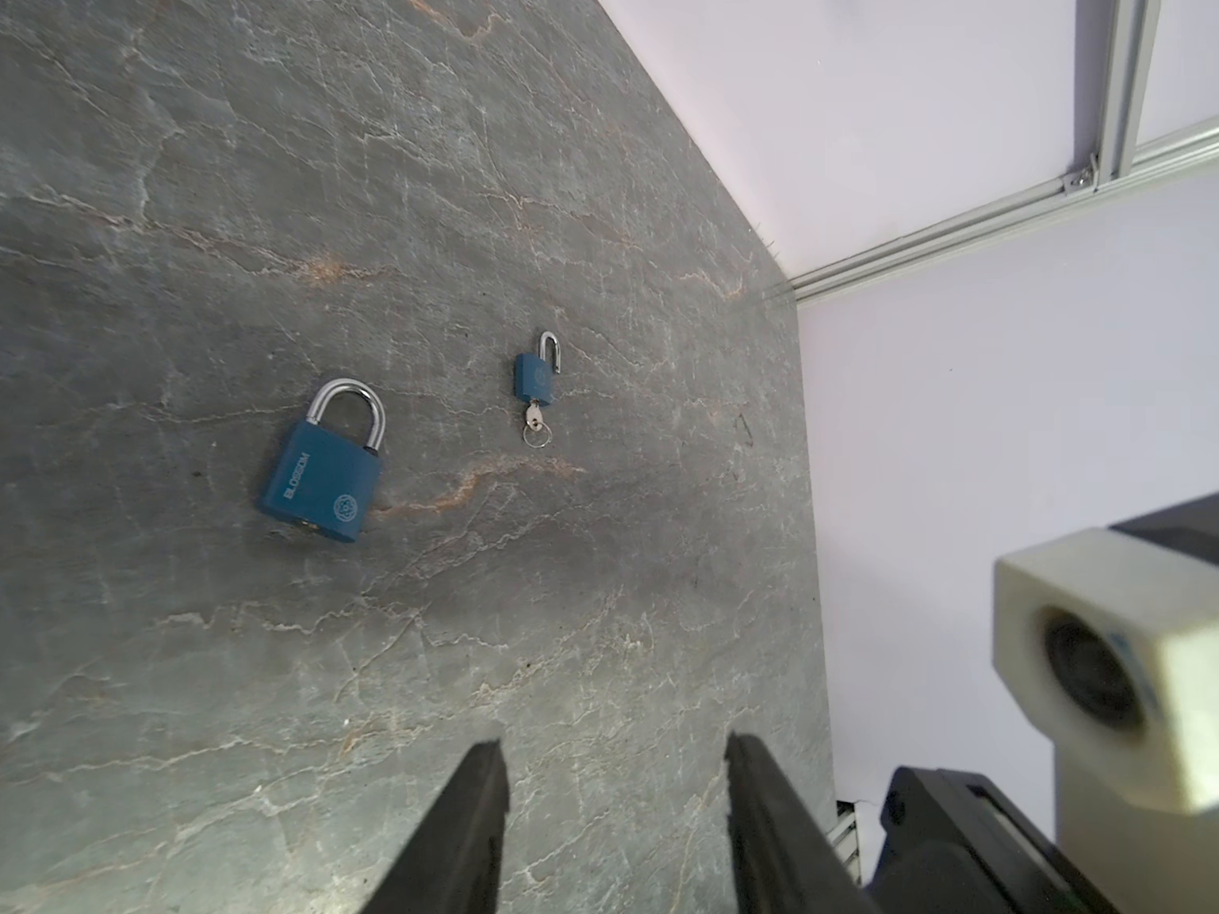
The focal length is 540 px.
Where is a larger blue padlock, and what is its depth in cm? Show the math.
Position in the image: (320, 490)
Edge pixels: (305, 525), (359, 381)
Apparent size = sqrt((359 - 305)^2 + (525 - 381)^2) = 154 px
Physical size ≈ 6.4 cm
Depth = focal length * physical size / apparent size = 540 * 6.4 / 154 = 22.4 cm
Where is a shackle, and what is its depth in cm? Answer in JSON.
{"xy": [340, 384], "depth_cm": 22.7}
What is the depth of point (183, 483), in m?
0.18
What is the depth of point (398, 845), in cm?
22.6
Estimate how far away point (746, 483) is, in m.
0.58
